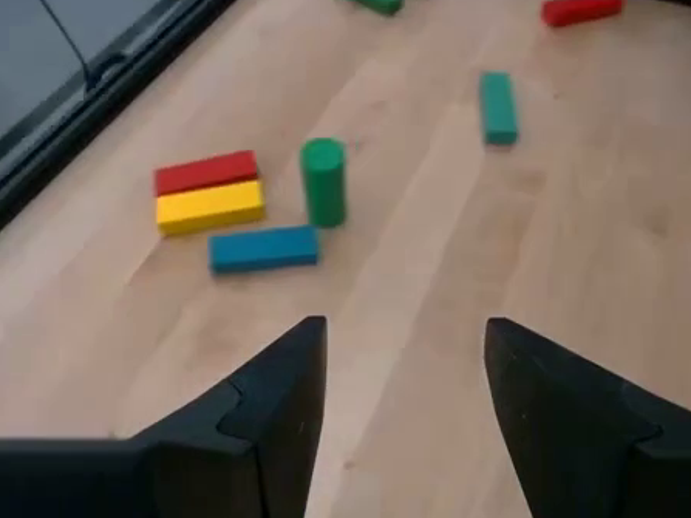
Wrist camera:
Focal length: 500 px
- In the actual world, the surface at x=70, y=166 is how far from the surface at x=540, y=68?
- 41.1cm
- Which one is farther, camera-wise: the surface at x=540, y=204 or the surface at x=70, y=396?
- the surface at x=540, y=204
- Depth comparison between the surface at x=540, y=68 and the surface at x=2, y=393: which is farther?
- the surface at x=540, y=68
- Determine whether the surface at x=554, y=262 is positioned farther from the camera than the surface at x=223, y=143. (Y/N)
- N
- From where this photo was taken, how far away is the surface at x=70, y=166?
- 40.1cm
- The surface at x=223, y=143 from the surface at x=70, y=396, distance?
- 21.7cm
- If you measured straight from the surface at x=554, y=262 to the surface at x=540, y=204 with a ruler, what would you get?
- 5.0cm
